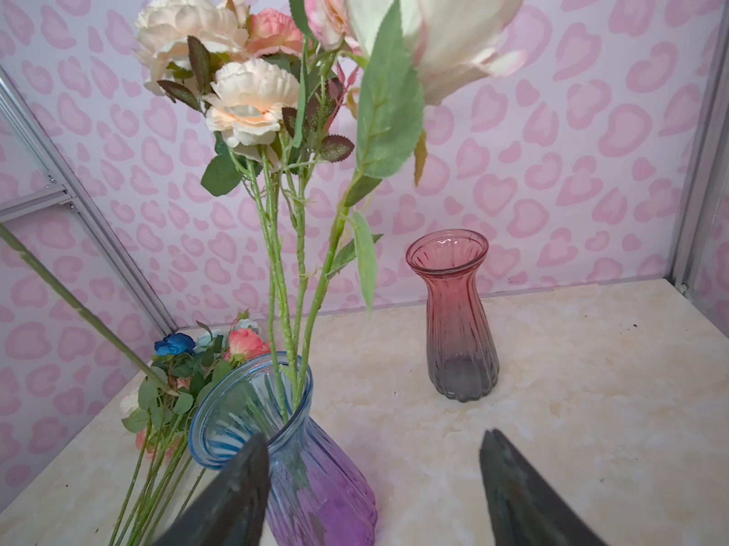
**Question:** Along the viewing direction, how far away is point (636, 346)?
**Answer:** 43.2 cm.

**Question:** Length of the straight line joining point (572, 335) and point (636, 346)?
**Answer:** 7.9 cm.

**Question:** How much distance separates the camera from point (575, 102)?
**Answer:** 46.1 cm.

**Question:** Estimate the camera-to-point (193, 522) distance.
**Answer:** 6.3 cm.

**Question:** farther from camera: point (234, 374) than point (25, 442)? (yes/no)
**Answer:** No.

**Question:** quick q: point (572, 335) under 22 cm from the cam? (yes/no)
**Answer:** No.

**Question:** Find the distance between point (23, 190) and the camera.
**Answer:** 66.0 cm.

